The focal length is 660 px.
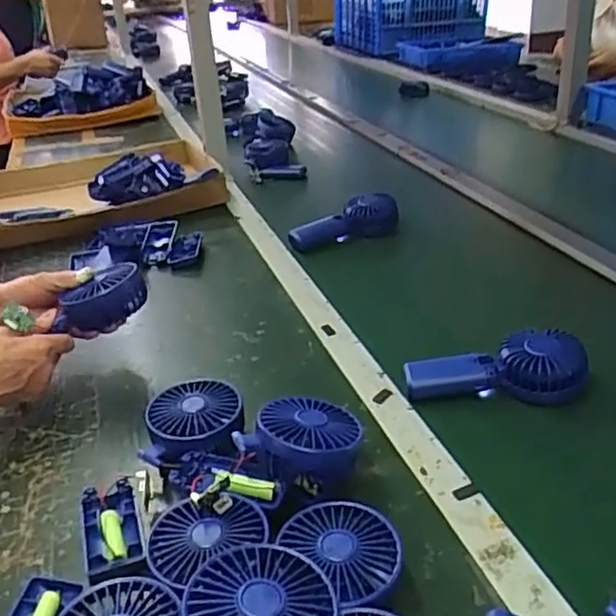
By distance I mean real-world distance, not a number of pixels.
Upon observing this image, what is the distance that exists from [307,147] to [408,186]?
1.315ft

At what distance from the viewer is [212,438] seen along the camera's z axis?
567 millimetres

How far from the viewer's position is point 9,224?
103.0cm

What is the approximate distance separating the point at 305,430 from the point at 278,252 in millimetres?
499

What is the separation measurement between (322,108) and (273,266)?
97.1cm

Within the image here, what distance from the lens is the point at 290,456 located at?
51.9 cm

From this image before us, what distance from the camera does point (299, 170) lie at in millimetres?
1264

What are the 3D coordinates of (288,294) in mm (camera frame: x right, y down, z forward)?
(-26, -17, 853)

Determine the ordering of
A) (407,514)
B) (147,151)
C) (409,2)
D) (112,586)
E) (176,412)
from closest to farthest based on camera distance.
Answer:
(112,586) < (407,514) < (176,412) < (147,151) < (409,2)

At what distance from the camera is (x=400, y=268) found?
1.047 m

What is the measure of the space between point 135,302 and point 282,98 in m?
1.349

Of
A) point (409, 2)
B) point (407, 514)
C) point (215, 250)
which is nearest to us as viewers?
point (407, 514)

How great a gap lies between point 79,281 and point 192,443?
0.784 ft

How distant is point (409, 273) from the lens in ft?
3.437

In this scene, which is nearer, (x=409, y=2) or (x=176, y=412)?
(x=176, y=412)

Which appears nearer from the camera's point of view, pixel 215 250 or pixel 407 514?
pixel 407 514

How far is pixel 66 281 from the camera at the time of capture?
694mm

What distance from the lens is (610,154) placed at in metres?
1.295

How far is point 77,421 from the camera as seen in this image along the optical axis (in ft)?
2.168

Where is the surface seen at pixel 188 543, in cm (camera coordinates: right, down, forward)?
(-8.5, 16.8, 46.9)

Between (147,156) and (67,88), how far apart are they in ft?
1.844

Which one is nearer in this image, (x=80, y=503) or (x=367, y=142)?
(x=80, y=503)

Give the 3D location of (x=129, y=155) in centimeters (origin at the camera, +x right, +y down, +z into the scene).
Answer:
(-35.6, -30.4, 130.5)
